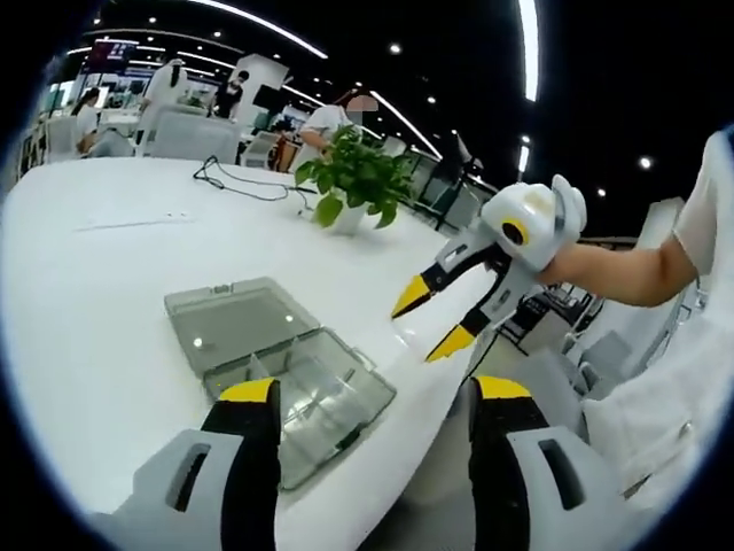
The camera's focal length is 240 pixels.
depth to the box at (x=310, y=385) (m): 0.247
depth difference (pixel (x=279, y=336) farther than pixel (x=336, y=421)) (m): 0.034
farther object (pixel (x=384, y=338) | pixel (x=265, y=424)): pixel (x=384, y=338)
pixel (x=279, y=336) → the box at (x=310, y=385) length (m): 0.065
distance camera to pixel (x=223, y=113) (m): 2.582
